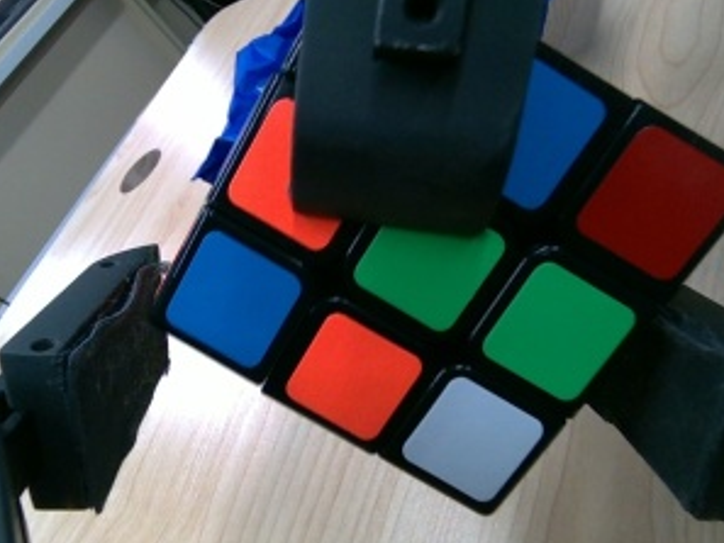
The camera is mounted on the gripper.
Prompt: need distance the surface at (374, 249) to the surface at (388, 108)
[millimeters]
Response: around 23 millimeters

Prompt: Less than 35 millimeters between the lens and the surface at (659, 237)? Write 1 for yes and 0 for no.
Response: 0

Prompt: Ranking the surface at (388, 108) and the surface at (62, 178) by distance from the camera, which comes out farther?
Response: the surface at (62, 178)

